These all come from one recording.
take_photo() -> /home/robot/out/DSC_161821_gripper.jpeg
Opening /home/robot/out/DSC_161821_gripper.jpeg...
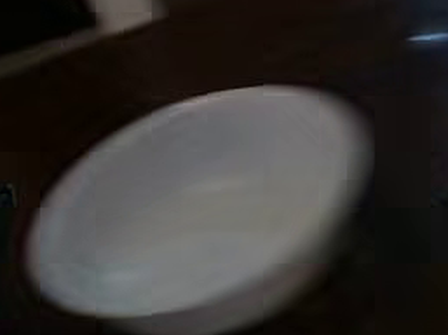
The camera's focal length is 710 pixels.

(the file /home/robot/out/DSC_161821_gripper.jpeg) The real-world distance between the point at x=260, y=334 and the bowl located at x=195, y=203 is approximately 8.3 cm.
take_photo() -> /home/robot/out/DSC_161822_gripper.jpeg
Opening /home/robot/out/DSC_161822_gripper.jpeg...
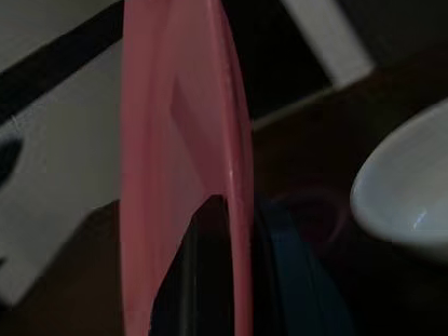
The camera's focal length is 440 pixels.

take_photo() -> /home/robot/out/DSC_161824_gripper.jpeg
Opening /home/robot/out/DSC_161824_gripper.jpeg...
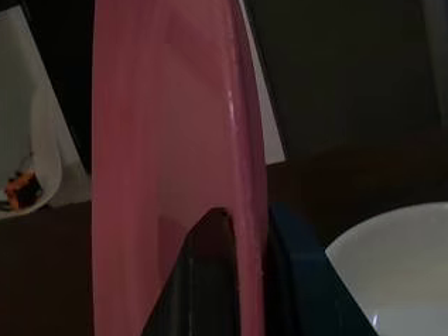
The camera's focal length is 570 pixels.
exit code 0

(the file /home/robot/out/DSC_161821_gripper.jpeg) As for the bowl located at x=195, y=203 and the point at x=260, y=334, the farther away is the bowl located at x=195, y=203.
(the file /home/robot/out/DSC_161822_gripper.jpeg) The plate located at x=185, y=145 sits 15.4 cm from the camera.
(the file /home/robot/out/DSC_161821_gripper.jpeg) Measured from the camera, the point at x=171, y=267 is 32.7 cm away.
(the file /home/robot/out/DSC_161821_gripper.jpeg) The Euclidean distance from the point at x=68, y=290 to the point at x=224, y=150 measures 9.9 cm.
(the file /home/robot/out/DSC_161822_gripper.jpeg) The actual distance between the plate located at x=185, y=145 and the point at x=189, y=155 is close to 0.4 cm.
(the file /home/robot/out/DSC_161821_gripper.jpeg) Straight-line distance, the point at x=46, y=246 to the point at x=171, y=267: 5.8 cm.
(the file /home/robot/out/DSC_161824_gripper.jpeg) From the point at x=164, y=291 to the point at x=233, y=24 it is 3.8 cm.
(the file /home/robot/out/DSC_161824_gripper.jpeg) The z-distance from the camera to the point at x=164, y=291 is 8.0 cm.
